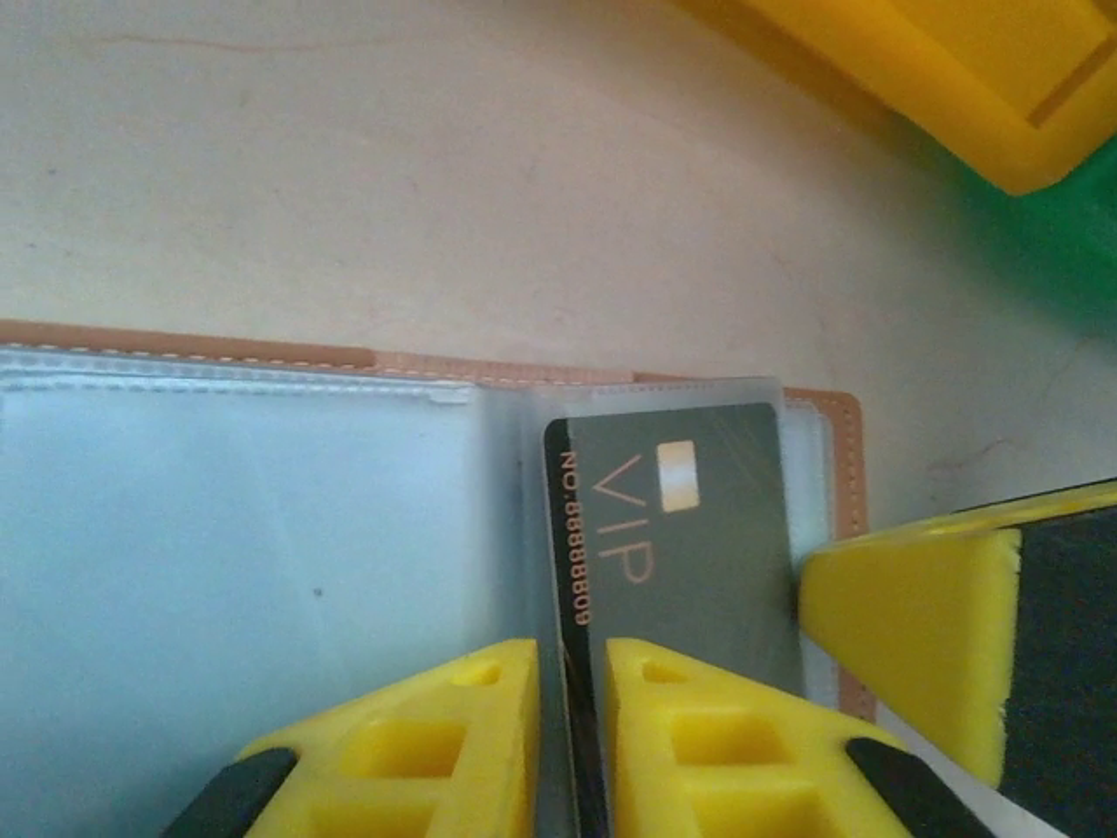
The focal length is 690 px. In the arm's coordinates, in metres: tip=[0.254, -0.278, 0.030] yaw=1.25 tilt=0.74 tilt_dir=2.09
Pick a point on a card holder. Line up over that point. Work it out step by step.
Card holder: at (835, 458)
Going straight down, the gripper lands at: (557, 667)
Gap right in the image: about 0.070 m
Gap up in the image: about 0.030 m
Image right, in the arm's axes = (cos(yaw), sin(yaw)) = (cos(1.25), sin(1.25)) = (0.315, 0.949)
Image up, in the arm's axes = (-sin(yaw), cos(yaw)) = (-0.949, 0.315)
Move = gap right * image right + gap up * image up = 0.070 * (0.315, 0.949) + 0.030 * (-0.949, 0.315) = (-0.006, 0.076) m
New position = tip + move = (0.254, -0.278) + (-0.006, 0.076) = (0.248, -0.202) m
Distance to move = sqrt((-0.006)^2 + 0.076^2) = 0.076 m
Already lined up (within 0.02 m)? 0.076 >= 0.02, so no
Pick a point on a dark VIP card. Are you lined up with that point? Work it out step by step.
Dark VIP card: at (698, 526)
Going straight down, the gripper lands at: (557, 667)
Gap right in the image: about 0.028 m
Gap up in the image: about 0.019 m
Image right, in the arm's axes = (cos(yaw), sin(yaw)) = (cos(1.25), sin(1.25)) = (0.315, 0.949)
Image up, in the arm's axes = (-sin(yaw), cos(yaw)) = (-0.949, 0.315)
Move = gap right * image right + gap up * image up = 0.028 * (0.315, 0.949) + 0.019 * (-0.949, 0.315) = (-0.009, 0.033) m
New position = tip + move = (0.254, -0.278) + (-0.009, 0.033) = (0.245, -0.245) m
Distance to move = sqrt((-0.009)^2 + 0.033^2) = 0.034 m
Lined up (within 0.02 m)? 0.034 >= 0.02, so no
